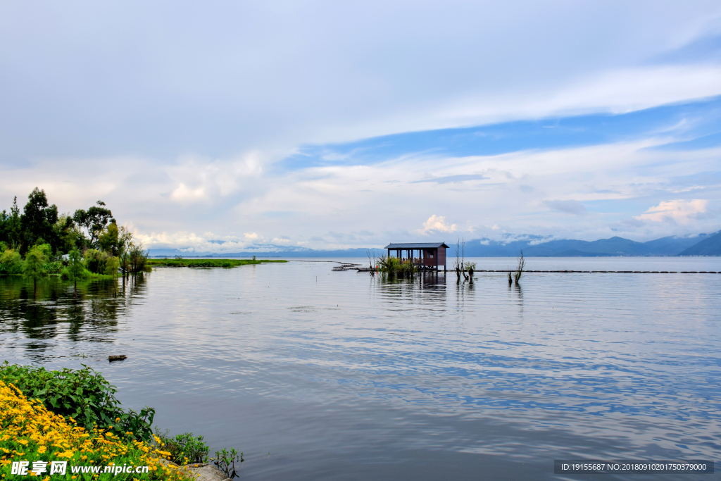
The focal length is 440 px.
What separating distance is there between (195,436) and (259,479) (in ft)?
7.60

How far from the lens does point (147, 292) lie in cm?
4241

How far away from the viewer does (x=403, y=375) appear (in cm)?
1323

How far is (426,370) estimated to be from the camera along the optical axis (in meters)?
13.8

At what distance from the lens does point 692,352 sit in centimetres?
1666

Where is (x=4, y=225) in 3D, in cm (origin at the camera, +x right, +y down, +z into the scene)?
(-6107, -254, 7606)

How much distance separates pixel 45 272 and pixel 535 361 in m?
67.0

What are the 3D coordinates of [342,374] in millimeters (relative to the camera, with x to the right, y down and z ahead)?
(-538, 4008, 13281)

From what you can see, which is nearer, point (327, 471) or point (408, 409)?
point (327, 471)

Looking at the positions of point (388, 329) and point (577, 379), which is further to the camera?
point (388, 329)

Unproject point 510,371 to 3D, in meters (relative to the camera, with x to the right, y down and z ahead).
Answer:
(4.62, 4.02, 13.62)

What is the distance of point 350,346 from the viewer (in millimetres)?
17328

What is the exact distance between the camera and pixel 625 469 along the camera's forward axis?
766cm

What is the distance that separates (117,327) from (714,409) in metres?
23.0

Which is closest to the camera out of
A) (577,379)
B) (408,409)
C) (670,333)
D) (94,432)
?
(94,432)

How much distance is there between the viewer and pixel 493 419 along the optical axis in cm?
971

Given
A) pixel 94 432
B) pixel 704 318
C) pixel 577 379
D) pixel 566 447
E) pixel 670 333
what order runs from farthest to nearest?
pixel 704 318
pixel 670 333
pixel 577 379
pixel 566 447
pixel 94 432

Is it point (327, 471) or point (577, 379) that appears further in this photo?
point (577, 379)

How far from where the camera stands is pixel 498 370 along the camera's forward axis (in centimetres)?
1378

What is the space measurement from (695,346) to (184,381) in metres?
19.2

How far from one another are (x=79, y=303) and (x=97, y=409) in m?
29.5

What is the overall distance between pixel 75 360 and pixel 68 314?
46.2 ft

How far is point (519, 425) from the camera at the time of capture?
9.39 m
